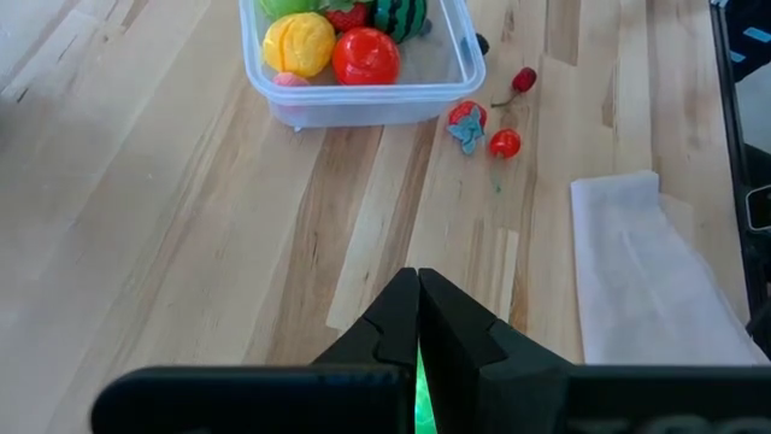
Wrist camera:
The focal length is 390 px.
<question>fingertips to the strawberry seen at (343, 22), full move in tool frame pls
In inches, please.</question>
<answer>1.9 inches left / 3.9 inches up / 10.5 inches forward</answer>
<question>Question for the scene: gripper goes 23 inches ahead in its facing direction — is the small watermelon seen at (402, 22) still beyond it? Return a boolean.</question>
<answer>false</answer>
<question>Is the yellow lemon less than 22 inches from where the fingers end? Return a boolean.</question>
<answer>true</answer>
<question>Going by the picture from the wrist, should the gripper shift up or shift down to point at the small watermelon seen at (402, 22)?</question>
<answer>up</answer>
